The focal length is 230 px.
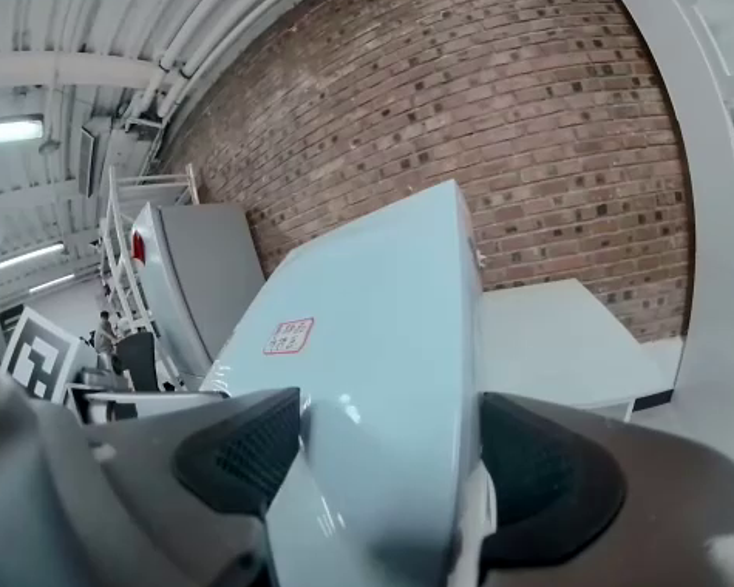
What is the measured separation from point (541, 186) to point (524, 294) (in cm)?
40.3

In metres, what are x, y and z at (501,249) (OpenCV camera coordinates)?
(0.514, -0.167, 0.796)

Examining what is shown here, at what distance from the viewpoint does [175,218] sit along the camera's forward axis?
0.902 meters

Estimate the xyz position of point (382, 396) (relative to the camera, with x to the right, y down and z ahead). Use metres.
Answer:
(0.006, 0.041, 0.089)

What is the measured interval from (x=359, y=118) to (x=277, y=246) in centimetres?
82.3

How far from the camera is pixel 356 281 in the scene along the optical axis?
13.5cm

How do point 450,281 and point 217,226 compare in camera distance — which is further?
point 217,226

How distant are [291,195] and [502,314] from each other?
3.705ft

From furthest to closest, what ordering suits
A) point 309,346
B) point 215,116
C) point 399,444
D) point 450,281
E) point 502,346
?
point 215,116
point 502,346
point 309,346
point 450,281
point 399,444

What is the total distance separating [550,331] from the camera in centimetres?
49.4

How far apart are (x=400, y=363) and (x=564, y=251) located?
946mm

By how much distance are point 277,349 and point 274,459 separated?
0.237 ft

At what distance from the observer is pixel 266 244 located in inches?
53.40

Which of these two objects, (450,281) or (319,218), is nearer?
(450,281)

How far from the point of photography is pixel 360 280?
5.25 inches

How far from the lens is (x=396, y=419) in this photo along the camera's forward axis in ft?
0.263

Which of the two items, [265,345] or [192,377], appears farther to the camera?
[192,377]

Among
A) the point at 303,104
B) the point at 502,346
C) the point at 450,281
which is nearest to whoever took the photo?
the point at 450,281

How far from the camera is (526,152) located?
0.635 m

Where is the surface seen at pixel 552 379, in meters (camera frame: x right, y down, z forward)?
(0.369, 0.180, 0.374)

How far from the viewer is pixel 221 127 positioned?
4.062 ft

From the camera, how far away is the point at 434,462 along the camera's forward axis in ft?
0.211

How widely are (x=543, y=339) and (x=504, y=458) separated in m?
0.578
